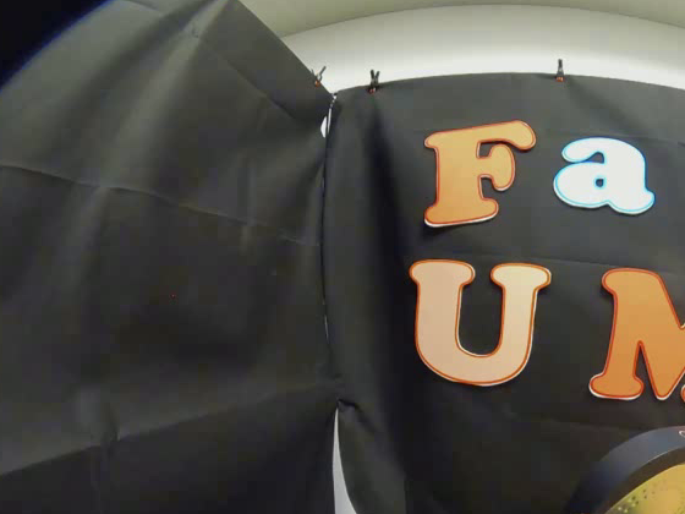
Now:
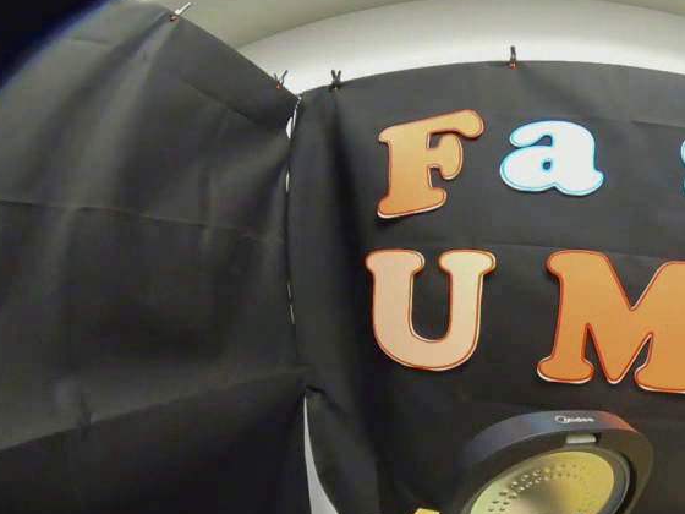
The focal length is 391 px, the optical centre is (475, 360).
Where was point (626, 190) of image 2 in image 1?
[675, 211]
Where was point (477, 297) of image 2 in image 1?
[530, 313]
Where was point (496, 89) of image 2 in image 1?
[544, 102]
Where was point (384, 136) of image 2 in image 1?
[431, 142]
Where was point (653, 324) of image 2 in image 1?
out of view
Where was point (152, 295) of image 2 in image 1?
[186, 295]
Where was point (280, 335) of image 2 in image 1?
[314, 345]
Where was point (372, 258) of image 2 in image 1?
[417, 268]
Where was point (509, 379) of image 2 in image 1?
[558, 396]
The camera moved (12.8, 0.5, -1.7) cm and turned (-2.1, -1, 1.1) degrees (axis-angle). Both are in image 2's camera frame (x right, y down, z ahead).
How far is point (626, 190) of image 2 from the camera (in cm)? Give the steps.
Same point in image 1: (675, 211)
Lens distortion: too large to triangulate
Estimated depth ~ 75.3 cm
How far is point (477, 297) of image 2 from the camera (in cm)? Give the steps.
Same point in image 1: (530, 313)
Lens distortion: too large to triangulate
Estimated depth ~ 85.9 cm
